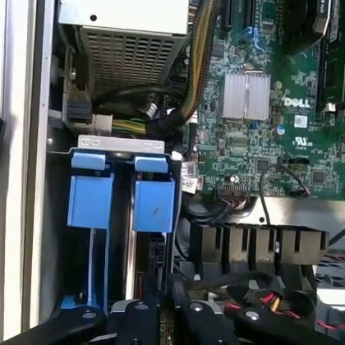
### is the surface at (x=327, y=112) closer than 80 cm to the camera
yep

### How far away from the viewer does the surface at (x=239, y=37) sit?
The depth is 32.2 cm.

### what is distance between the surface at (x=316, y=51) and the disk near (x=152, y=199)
Looks like 26.2 cm.

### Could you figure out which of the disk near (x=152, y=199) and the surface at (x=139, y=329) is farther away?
The disk near (x=152, y=199), it's more distant.

